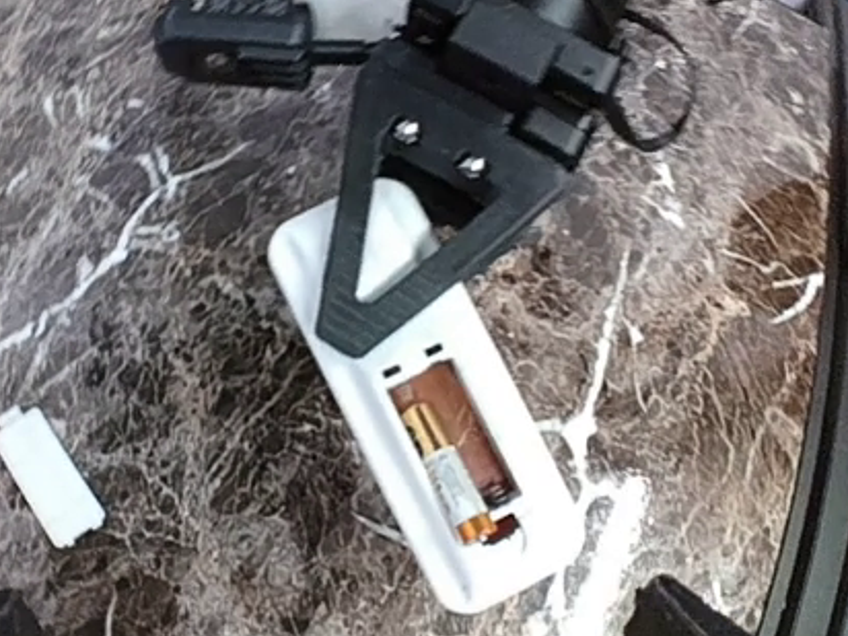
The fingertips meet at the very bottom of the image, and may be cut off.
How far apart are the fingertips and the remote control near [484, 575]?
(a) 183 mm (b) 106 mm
b
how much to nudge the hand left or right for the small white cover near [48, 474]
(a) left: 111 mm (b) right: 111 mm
a
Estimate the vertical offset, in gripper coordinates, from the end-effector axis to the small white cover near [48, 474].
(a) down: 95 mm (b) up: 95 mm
a
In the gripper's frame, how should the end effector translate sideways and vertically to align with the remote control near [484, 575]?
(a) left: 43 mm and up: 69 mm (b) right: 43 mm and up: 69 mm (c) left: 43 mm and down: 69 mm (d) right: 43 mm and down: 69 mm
d
